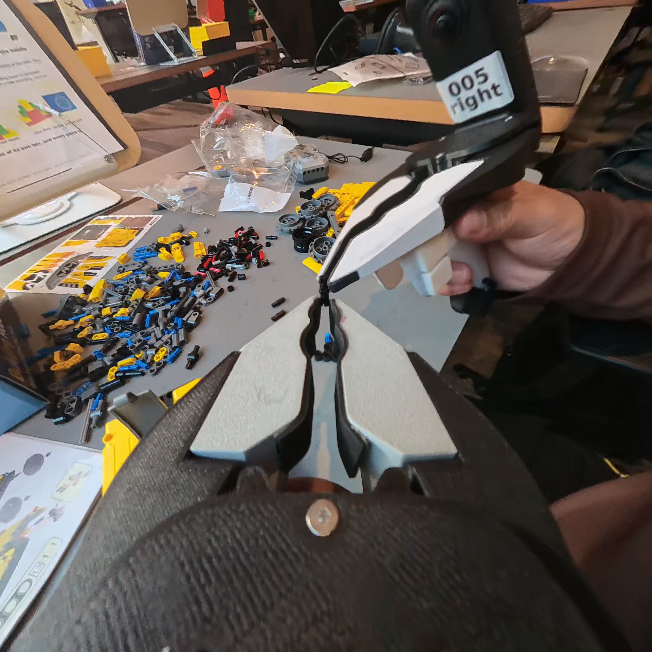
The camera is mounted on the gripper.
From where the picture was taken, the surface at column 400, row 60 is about 57 centimeters away.
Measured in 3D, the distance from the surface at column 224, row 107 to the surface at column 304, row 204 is 21 centimeters.
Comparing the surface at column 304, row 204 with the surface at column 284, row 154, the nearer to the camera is the surface at column 304, row 204.
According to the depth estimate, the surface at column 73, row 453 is 21 centimeters from the camera.
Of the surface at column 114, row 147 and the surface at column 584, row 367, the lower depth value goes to the surface at column 114, row 147.
